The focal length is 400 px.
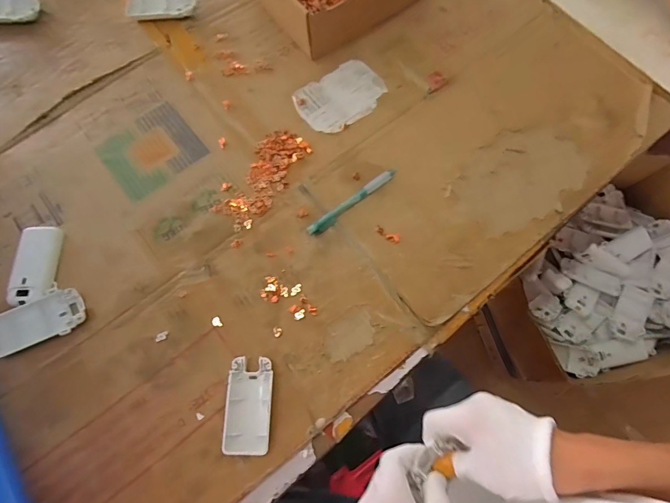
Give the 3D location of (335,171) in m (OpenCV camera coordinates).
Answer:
(0.001, -0.098, 0.501)

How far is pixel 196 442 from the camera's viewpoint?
40.0 cm

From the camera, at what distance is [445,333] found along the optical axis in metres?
0.44

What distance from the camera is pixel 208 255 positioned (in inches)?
18.43

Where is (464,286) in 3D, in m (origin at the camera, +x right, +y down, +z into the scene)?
(0.146, 0.041, 0.446)

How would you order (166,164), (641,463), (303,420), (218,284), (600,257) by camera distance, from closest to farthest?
(641,463) → (303,420) → (218,284) → (166,164) → (600,257)

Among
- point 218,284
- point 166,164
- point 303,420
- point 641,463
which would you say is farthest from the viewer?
point 166,164

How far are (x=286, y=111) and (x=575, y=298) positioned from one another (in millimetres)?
531

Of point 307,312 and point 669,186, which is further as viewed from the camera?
point 669,186

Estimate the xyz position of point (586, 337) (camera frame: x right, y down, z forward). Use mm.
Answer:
(403, 139, 623)

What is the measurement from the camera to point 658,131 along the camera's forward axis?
20.16 inches

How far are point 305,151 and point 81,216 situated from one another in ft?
0.92

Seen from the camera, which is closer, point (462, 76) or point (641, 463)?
point (641, 463)

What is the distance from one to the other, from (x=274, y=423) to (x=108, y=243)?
28.3 centimetres

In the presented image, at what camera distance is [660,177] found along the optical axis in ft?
2.18

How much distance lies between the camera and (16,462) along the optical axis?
382 millimetres

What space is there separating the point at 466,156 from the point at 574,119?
0.16m

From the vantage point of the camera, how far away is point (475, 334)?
32.40 inches

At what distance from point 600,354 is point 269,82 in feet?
2.10

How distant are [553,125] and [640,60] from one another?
166mm

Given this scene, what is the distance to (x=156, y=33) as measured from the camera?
1.883 ft

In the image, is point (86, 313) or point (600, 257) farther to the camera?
point (600, 257)

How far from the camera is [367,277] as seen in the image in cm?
45.5
